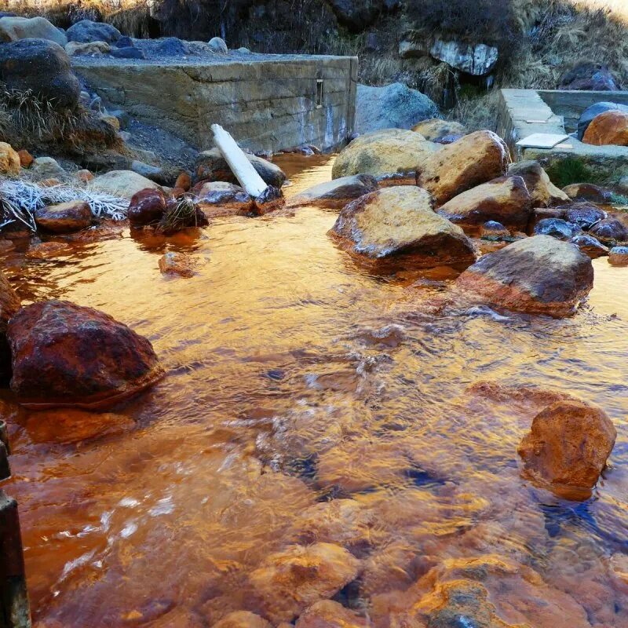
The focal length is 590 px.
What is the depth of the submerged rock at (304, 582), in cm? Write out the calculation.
Edges: (261, 607), (353, 554)
Real size ≈ 33.2 cm
Size in the image = √((353 - 261)² + (607 - 554)²) = 106 px
Distance = focal length · real size / size in the image = 590 · 33.2 / 106 = 184.8 cm
